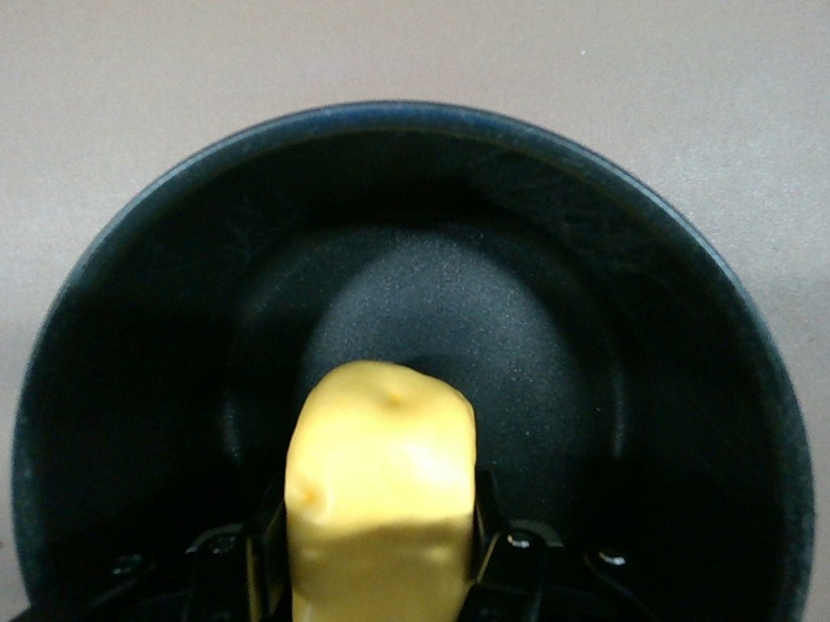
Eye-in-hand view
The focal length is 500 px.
How far does the yellow potato sit from the gripper fingertips (mm)? Answer: 41 mm
